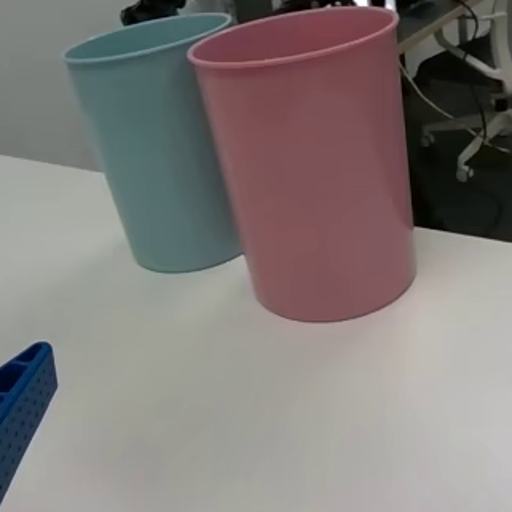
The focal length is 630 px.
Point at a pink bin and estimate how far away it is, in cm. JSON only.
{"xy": [313, 166], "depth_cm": 44.4}
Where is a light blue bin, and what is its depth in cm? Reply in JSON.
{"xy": [155, 141], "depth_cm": 55.9}
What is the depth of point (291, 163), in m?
0.445
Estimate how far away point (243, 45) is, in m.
0.549
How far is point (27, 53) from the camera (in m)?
1.709
